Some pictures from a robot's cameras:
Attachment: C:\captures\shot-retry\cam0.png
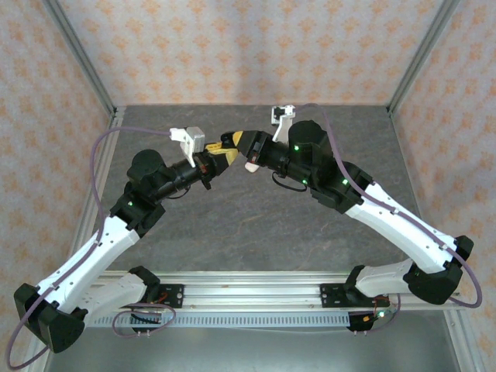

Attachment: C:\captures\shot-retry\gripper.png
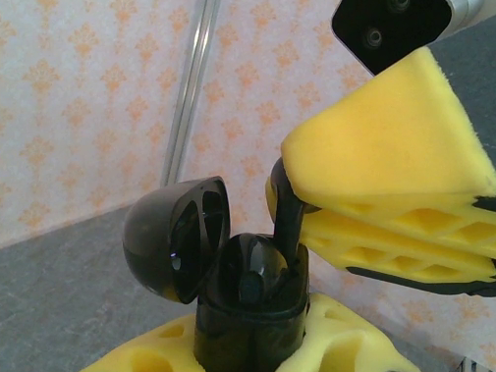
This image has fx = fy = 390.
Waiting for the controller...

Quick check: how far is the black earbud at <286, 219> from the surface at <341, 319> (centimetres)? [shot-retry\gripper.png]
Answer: Best guess: 2.4 cm.
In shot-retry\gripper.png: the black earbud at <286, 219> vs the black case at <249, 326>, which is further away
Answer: Probably the black earbud.
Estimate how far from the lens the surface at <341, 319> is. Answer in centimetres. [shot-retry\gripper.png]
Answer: 8.0 cm.
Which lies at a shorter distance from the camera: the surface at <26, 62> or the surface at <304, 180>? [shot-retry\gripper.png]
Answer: The surface at <304, 180> sits closer.
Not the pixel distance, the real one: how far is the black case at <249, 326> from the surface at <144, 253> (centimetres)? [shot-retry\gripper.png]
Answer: 2.1 cm or so.
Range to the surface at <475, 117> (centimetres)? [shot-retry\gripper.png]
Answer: About 7.4 cm.
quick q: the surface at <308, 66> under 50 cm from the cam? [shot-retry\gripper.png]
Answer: nope
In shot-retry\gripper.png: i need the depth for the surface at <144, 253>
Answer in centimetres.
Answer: It's 6.5 cm away.
